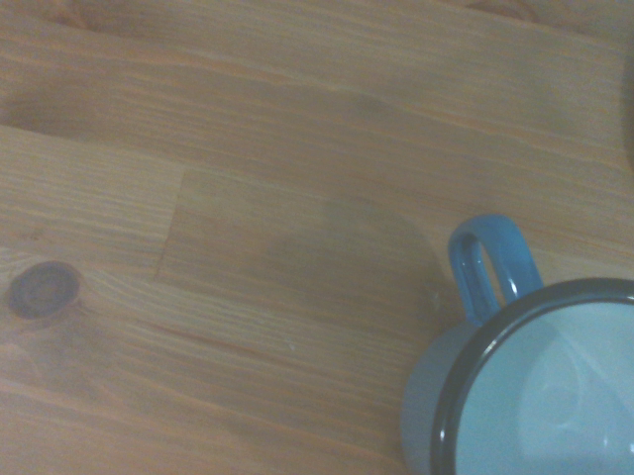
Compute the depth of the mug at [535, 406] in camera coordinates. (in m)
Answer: 0.153 m
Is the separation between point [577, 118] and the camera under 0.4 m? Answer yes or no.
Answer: Yes
